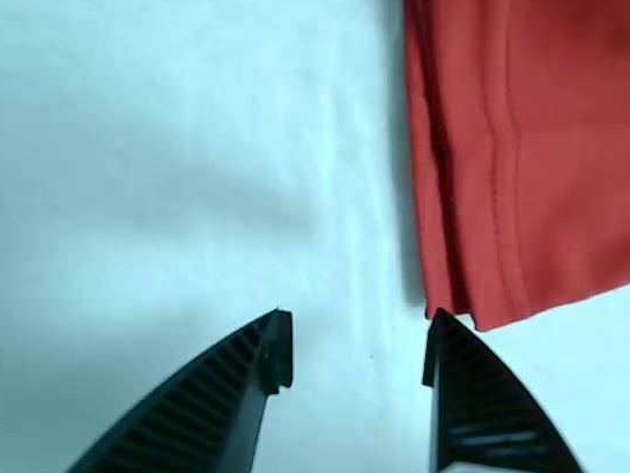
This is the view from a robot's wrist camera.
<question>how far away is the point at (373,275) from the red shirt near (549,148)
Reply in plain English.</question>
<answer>~6.5 cm</answer>
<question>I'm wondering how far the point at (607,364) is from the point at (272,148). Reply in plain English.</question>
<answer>About 14.6 cm.</answer>
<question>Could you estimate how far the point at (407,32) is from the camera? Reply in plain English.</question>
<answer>Approximately 13.1 cm.</answer>
